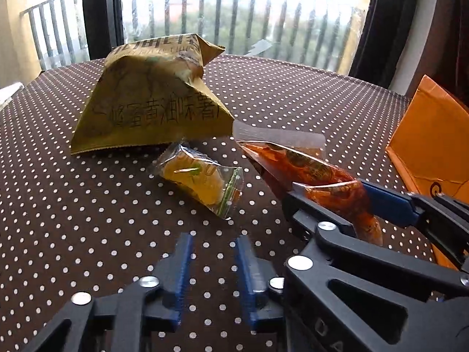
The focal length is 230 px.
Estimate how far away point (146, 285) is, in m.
0.074
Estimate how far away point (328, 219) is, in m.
0.086
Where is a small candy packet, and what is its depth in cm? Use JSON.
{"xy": [214, 184], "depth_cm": 14.2}
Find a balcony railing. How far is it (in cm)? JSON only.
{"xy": [57, 23], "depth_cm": 123.9}
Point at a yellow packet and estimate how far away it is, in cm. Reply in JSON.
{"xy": [150, 95], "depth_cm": 16.1}
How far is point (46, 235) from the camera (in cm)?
12.5
